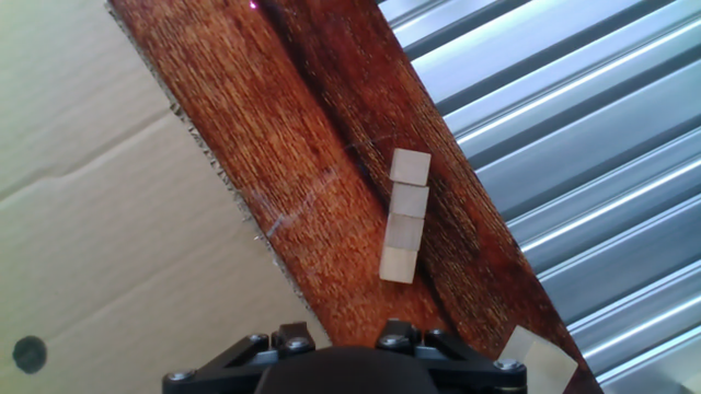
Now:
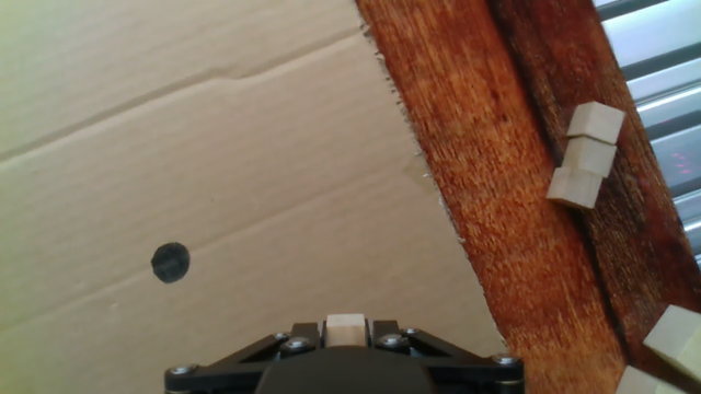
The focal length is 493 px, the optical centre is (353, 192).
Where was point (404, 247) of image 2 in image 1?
[246, 309]
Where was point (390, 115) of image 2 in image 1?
[213, 186]
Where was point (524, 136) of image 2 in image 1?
[349, 184]
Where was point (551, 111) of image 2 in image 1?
[371, 157]
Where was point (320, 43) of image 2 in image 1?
[134, 129]
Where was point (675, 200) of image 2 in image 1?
[509, 223]
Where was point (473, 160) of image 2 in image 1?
[304, 214]
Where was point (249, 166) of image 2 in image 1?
[85, 256]
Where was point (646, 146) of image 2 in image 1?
[471, 175]
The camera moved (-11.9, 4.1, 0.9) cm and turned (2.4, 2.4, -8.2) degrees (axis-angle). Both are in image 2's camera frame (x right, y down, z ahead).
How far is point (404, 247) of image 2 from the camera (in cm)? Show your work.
In image 1: (246, 309)
Lens distortion: small
Corrected for the turn = (246, 309) rotated by (-2.4, -2.4, 8.2) degrees = (206, 314)
Parallax in x = 206 − 404 = -198 px
Pixels from centre = 206 − 353 = -147 px
Depth = (focal length × move right − pixels from centre × move ahead) / parallax = (493 × (-11.9) − (-147) × 0.9) / (-198) = (-5866.7 − (-132.3)) / (-198) = -5734.4 / (-198) = 29.0 cm
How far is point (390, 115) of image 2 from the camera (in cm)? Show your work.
In image 1: (213, 186)
Lens distortion: small
Corrected for the turn = (213, 186) rotated by (-2.4, -2.4, 8.2) degrees = (191, 185)
Parallax in x = 191 − 390 = -199 px
Pixels from centre = 191 − 353 = -162 px
Depth = (focal length × move right − pixels from centre × move ahead) / parallax = (493 × (-11.9) − (-162) × 0.9) / (-199) = (-5866.7 − (-145.8)) / (-199) = -5720.9 / (-199) = 28.7 cm
